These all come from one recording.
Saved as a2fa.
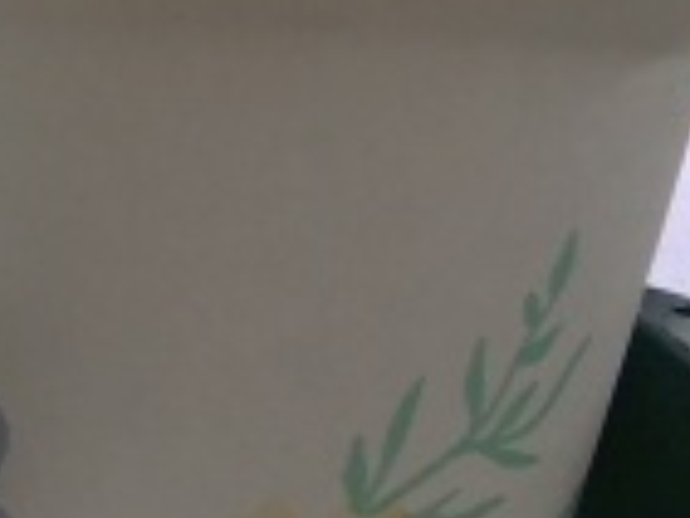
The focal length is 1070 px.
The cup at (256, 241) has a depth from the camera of 2.5 in.
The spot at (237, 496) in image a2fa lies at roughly 2.7 in from the camera.
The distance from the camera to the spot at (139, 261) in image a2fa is 2.5 in.
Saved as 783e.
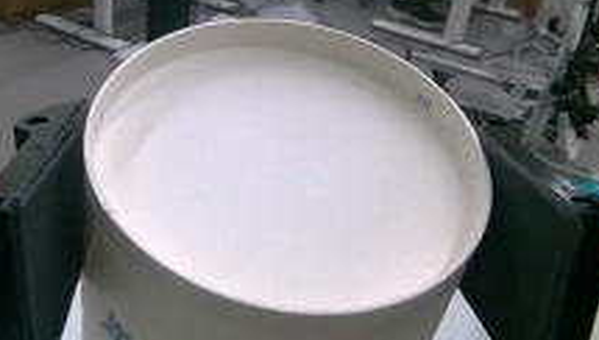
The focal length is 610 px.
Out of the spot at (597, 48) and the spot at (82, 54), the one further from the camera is the spot at (82, 54).
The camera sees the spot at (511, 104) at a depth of 84.9 in.
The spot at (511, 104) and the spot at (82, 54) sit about 61.1 in from each other.
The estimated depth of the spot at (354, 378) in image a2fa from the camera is 2.7 in.
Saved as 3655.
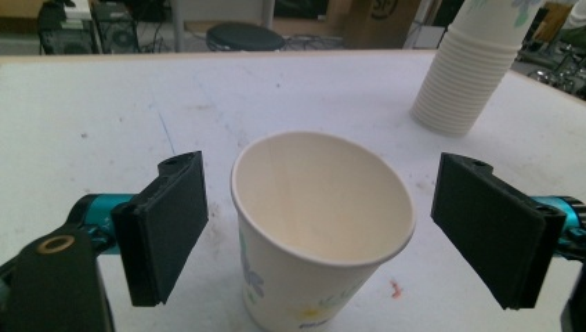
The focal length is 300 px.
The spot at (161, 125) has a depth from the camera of 10.5 in.
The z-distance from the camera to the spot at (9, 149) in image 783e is 64.1 in.
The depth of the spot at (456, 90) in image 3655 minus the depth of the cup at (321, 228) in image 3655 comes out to 6.2 in.
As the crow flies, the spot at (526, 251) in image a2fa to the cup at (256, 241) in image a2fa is 0.7 in.
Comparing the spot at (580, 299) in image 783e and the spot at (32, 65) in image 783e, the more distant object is the spot at (32, 65) in image 783e.
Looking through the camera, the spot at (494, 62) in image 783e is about 104.9 in away.
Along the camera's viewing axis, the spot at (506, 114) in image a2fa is 2.5 in out.
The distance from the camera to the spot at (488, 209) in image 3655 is 3.1 in.
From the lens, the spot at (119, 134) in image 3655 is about 9.7 in away.
